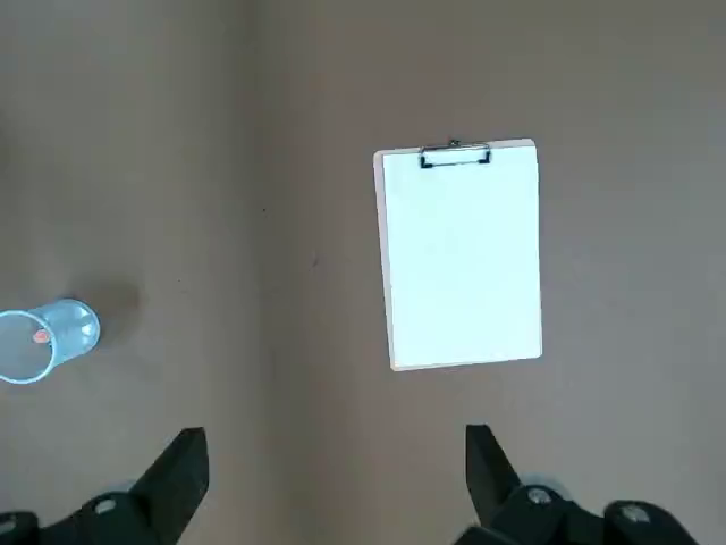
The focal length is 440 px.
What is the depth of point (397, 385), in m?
0.63
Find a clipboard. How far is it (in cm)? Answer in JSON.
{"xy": [457, 203], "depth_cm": 60.4}
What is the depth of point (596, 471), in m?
0.66
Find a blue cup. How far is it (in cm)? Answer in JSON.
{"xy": [41, 337], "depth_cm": 54.2}
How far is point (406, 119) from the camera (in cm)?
59.0
